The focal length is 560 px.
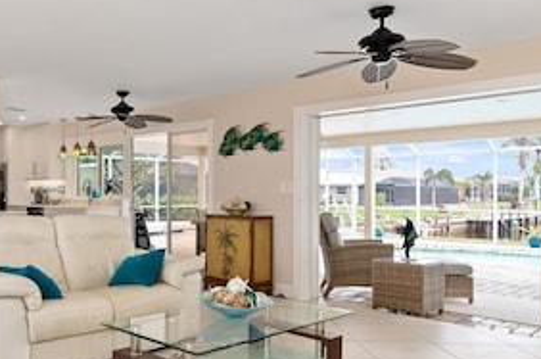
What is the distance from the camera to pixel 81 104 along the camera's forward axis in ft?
23.7

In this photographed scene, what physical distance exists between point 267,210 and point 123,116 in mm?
1961

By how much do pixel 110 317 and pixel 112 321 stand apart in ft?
0.09

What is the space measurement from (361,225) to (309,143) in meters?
5.78

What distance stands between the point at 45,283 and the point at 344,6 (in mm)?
2611

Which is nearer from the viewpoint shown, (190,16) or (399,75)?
(190,16)

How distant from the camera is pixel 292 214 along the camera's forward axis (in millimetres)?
6221

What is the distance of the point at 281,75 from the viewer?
5.89 metres

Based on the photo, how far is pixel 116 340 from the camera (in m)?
3.47

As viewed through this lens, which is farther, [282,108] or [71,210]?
[71,210]

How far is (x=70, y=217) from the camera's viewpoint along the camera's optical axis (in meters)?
4.10

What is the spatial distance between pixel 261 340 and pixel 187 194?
5613 mm

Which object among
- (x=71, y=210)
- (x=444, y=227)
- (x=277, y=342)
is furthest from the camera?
(x=444, y=227)

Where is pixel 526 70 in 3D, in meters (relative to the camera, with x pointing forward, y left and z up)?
(4.86, -1.94, 0.85)

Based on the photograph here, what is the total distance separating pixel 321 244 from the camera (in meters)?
6.57

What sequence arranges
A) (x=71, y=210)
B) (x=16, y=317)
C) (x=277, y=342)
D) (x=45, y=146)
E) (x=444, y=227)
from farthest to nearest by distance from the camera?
(x=444, y=227), (x=45, y=146), (x=71, y=210), (x=277, y=342), (x=16, y=317)

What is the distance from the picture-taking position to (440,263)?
5.69 m

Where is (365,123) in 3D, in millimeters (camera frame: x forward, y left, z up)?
(10024, -1527, 938)

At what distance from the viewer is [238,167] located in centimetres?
678

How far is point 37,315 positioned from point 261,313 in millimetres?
1342

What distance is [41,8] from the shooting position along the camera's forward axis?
347cm

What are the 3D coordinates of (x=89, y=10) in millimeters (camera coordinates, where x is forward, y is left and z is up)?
(3576, 1217, 1127)

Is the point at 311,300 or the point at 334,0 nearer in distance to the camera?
the point at 334,0
